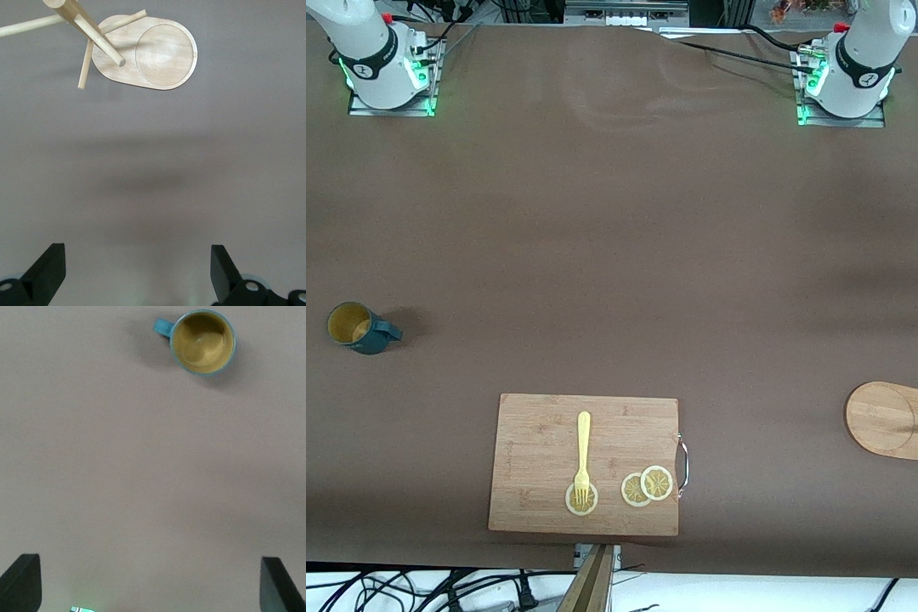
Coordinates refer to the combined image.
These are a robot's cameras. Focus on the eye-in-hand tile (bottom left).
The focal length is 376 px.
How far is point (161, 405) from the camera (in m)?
0.585
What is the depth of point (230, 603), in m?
0.670
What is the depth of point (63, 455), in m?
0.607
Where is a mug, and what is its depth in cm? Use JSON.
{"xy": [202, 342], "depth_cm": 53.2}
